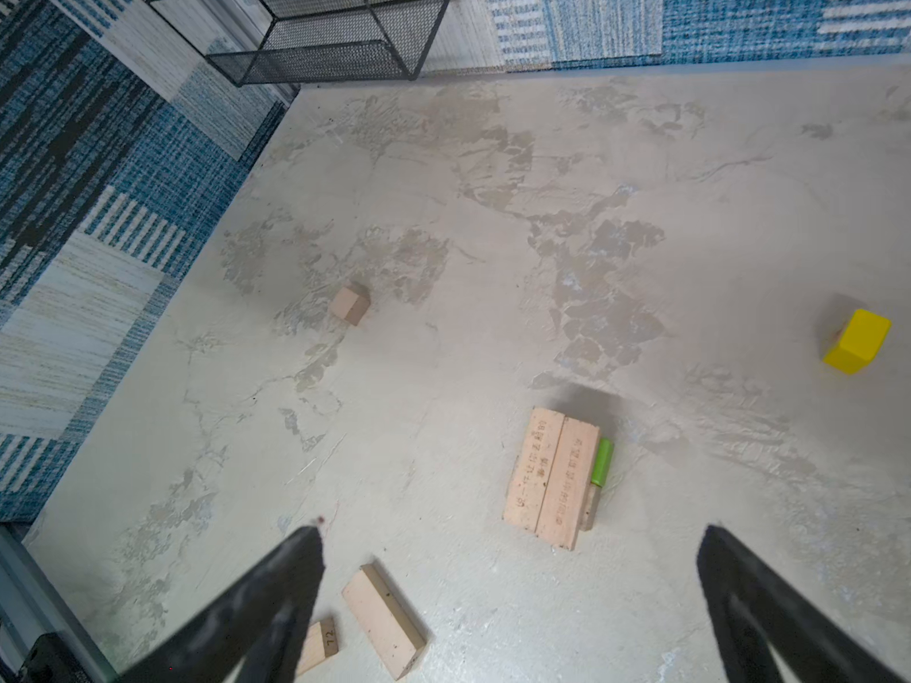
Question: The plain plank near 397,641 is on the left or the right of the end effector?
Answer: left

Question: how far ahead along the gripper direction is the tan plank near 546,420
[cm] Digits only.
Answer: 15.6

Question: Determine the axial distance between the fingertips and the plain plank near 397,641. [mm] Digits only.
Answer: 97

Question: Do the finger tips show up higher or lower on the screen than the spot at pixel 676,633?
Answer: higher

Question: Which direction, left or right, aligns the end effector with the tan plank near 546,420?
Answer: right

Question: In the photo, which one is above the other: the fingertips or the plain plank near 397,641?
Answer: the fingertips

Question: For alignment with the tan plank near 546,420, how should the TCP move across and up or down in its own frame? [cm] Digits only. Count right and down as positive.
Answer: [2.7, 8.7]

